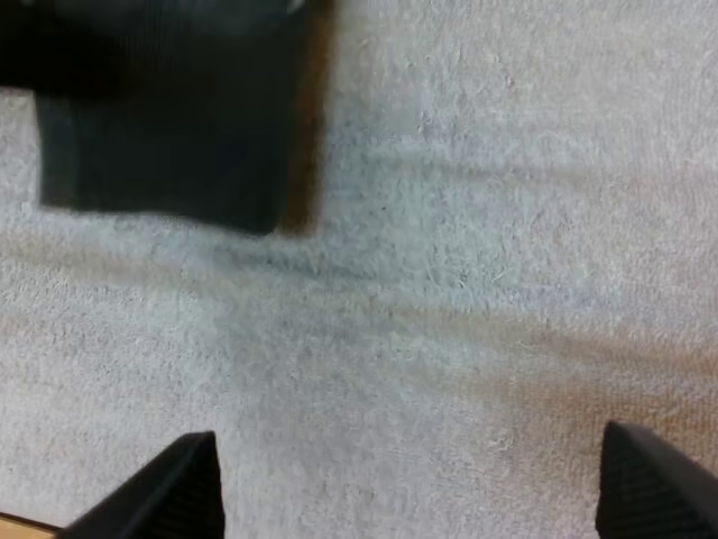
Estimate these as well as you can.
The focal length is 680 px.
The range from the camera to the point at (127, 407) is 36.1 centimeters.
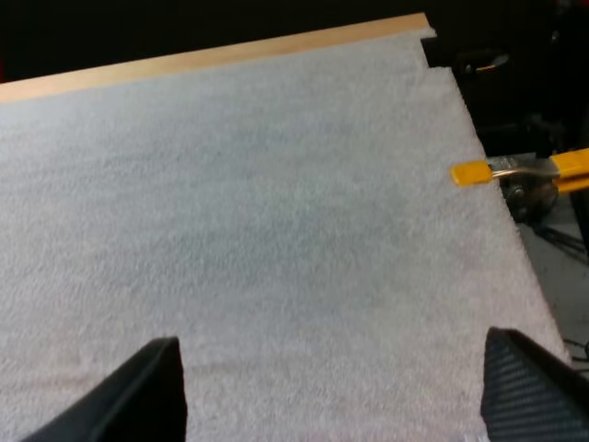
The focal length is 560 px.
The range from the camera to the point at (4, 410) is 40.9 centimeters.
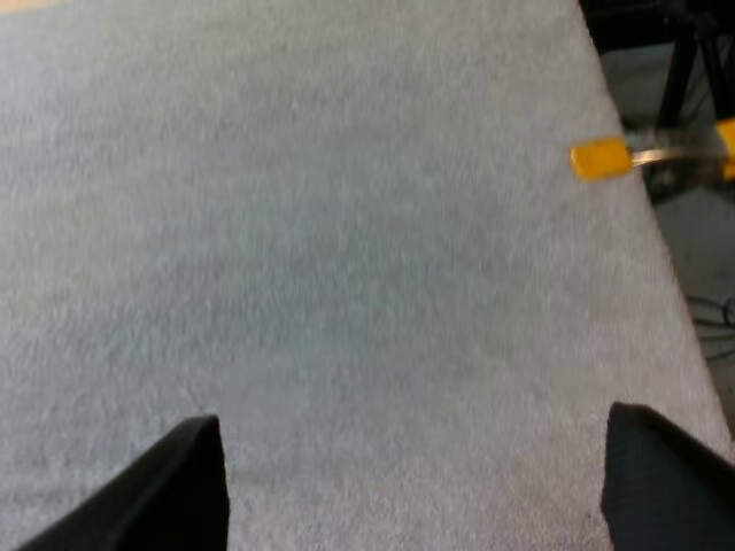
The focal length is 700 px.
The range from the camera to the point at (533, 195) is 41.4 centimeters.
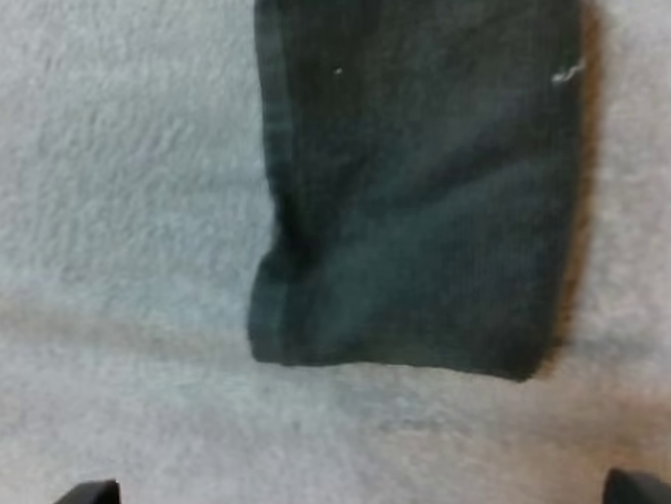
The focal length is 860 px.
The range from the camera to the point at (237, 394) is 34.6 centimeters.
